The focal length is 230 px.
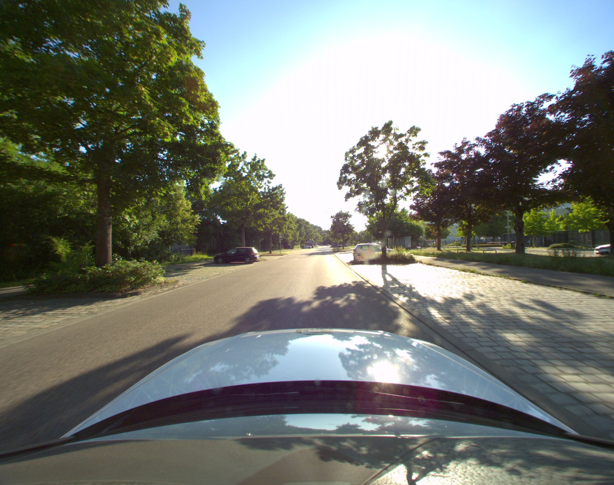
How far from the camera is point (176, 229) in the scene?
77.1 feet

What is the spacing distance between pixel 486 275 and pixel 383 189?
789cm

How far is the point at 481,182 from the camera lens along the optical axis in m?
18.8

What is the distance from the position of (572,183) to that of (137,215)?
22.3 metres

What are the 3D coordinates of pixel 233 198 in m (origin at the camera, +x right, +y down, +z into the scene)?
(-7.75, -4.22, 22.88)

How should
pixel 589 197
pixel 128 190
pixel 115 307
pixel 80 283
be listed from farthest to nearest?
1. pixel 589 197
2. pixel 128 190
3. pixel 80 283
4. pixel 115 307

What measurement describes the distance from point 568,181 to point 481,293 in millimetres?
12400

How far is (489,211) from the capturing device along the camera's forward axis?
79.8 ft

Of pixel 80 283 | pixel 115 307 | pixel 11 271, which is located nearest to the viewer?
pixel 115 307

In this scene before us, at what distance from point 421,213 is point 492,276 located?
75.7ft

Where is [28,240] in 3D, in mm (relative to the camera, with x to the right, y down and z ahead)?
(-14776, -10, 11980)

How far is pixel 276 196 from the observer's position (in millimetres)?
26334

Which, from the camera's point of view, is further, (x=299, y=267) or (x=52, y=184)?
(x=299, y=267)

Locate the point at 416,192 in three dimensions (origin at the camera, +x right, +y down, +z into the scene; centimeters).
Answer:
(794, -364, 1742)

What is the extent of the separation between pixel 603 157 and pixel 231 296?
17579mm

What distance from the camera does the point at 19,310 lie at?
243 inches

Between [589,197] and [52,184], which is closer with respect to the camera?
[52,184]

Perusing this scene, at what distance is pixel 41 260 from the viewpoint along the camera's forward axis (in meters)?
12.2

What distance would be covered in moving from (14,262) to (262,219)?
50.9 ft

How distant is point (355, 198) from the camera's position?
20.3 meters

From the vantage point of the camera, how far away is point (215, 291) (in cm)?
824

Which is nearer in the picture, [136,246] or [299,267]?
[299,267]

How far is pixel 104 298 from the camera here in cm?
738
